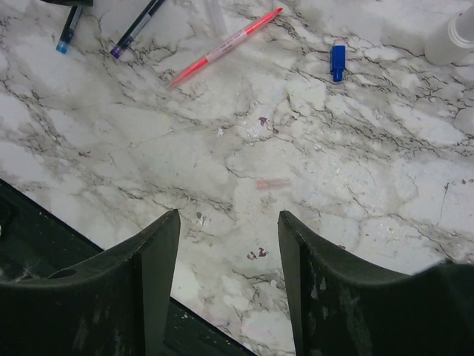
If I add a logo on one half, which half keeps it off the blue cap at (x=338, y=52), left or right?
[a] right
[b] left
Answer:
[b]
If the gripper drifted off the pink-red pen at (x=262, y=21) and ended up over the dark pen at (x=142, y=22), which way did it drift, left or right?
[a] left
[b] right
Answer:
[a]
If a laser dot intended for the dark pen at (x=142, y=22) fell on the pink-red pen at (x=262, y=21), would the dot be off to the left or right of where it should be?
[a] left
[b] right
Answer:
[b]
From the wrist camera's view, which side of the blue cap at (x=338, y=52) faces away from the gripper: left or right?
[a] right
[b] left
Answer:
[a]
